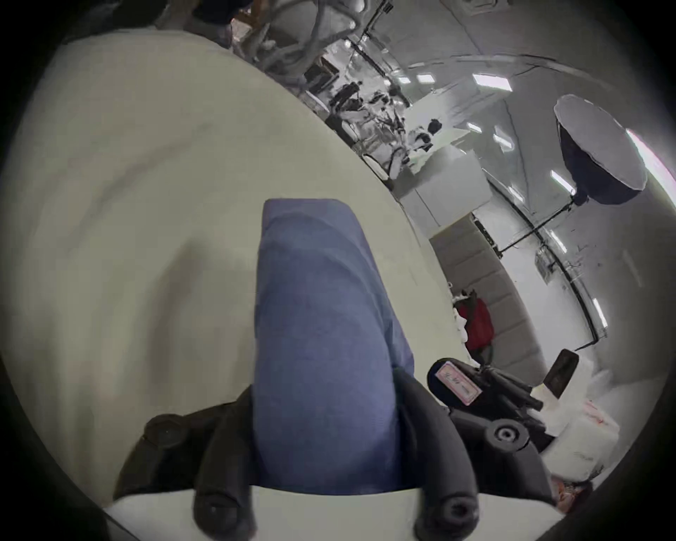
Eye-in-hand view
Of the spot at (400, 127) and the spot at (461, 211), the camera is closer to the spot at (400, 127).
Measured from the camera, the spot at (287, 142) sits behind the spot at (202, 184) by 19 cm.
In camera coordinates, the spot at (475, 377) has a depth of 12 cm.
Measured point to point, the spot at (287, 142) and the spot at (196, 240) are 32 cm apart.
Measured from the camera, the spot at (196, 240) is 13 cm away.
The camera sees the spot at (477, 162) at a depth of 237 cm.
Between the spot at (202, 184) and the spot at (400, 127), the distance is 296 cm.
